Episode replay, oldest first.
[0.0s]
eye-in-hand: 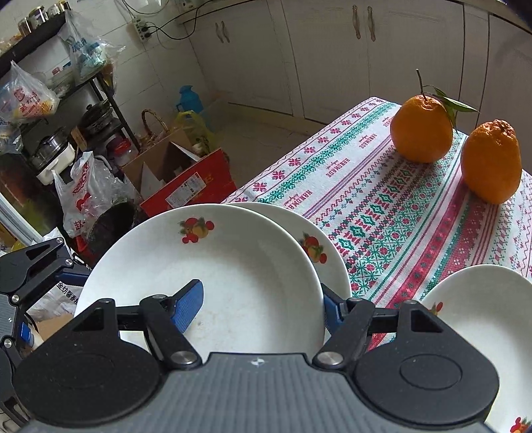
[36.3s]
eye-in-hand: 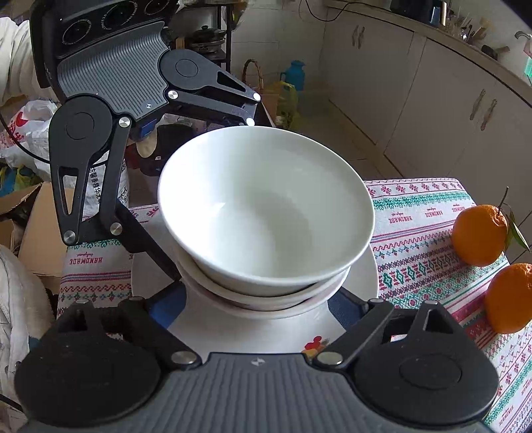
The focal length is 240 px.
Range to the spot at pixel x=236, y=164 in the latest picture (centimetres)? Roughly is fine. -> Roughly 14 cm.
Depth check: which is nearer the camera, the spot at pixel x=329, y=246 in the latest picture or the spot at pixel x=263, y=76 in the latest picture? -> The spot at pixel x=329, y=246 in the latest picture.
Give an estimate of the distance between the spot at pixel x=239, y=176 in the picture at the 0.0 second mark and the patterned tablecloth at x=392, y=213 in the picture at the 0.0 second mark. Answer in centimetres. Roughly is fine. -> 105 cm
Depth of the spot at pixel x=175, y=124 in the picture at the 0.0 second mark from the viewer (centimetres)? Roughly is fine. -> About 111 cm from the camera.
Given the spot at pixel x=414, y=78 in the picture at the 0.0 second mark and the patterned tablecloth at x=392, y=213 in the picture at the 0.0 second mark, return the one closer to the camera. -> The patterned tablecloth at x=392, y=213 in the picture at the 0.0 second mark.
